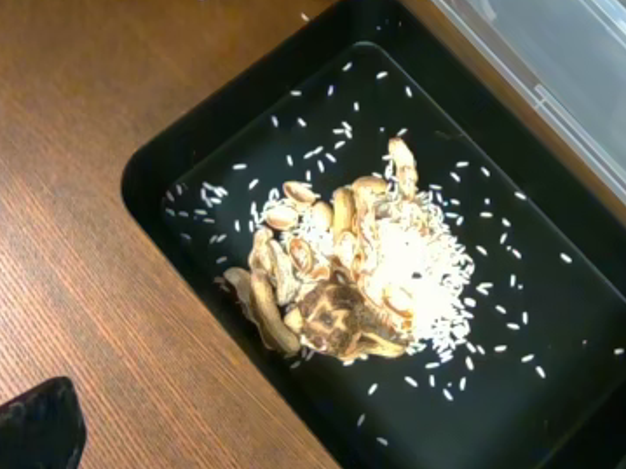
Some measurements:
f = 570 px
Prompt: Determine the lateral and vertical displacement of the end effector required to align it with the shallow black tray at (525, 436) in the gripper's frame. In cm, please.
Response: right 8.9 cm, down 17.4 cm

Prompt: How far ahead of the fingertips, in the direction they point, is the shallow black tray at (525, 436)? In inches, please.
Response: approx. 5.8 in

